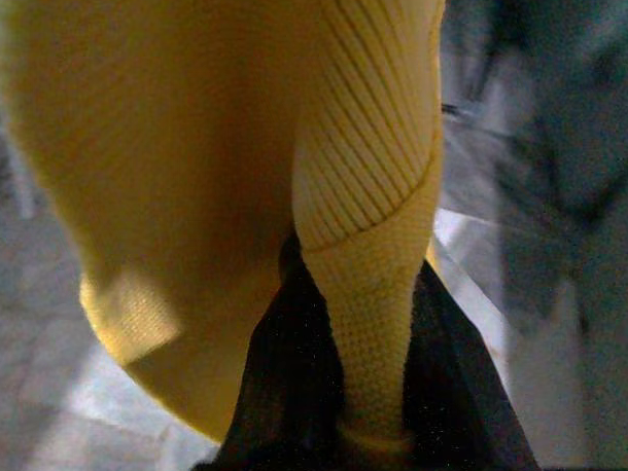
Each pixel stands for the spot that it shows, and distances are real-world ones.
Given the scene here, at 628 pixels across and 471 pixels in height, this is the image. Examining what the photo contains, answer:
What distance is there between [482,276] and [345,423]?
2.776ft

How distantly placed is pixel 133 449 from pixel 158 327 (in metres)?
0.722

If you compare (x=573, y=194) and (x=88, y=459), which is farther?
(x=573, y=194)

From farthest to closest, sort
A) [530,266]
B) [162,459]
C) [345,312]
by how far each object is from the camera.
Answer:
[530,266], [162,459], [345,312]

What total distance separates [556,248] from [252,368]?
956mm

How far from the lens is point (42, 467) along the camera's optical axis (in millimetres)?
670

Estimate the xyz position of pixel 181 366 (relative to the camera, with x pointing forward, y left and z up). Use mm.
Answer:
(93, 30, -29)

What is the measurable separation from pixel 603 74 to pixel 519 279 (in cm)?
41.9

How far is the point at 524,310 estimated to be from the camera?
2.628 feet

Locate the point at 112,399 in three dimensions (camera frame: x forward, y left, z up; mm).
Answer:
(725, 351, -286)

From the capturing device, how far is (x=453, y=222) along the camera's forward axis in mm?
903

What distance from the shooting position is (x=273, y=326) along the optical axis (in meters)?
0.062

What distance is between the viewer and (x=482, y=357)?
6.2 centimetres

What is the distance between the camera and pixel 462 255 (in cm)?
85.8

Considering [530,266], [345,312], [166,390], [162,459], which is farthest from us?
[530,266]

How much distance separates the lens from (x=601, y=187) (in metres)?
0.810

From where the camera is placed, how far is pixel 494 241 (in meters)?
0.876

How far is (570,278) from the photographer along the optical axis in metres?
0.832

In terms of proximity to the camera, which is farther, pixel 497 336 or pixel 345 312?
pixel 497 336

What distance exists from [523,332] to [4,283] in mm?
1029

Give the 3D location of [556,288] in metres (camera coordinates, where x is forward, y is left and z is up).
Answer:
(0.821, -0.482, -0.106)

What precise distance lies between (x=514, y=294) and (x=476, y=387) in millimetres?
854

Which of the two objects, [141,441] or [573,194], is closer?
[141,441]
